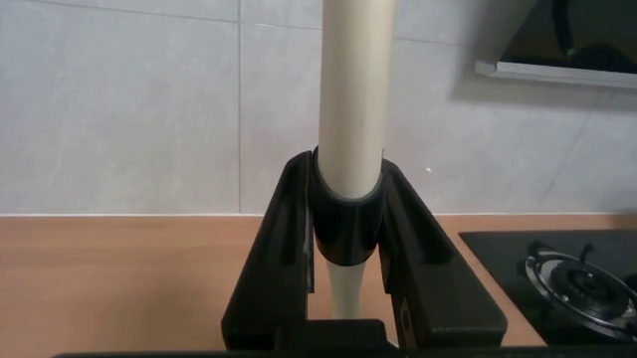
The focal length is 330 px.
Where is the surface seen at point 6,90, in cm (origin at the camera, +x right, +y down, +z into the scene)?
(-46.4, -13.7, 47.6)

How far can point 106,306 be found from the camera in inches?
17.22

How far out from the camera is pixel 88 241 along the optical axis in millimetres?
541

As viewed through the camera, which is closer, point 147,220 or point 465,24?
point 465,24

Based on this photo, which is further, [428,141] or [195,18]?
[428,141]

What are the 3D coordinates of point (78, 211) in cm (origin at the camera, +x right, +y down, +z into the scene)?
(-45.1, 5.4, 60.3)

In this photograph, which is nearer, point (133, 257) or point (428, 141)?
point (133, 257)

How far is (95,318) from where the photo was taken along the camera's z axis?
420 mm

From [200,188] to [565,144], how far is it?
0.751 meters

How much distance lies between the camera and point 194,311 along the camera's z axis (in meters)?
0.437

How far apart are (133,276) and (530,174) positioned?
0.797 m

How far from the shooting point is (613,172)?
0.734 metres

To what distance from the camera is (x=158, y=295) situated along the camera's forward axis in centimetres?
46.2

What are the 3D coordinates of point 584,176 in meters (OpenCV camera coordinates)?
(0.613, -0.014, 0.729)

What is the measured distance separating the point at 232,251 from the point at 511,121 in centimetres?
57.6

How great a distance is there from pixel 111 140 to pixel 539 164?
84.2 cm

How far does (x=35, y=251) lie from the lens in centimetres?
50.9

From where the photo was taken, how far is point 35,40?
0.449 meters

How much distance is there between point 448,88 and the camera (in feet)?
1.839

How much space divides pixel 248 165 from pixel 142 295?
272 mm

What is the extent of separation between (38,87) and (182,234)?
313 mm
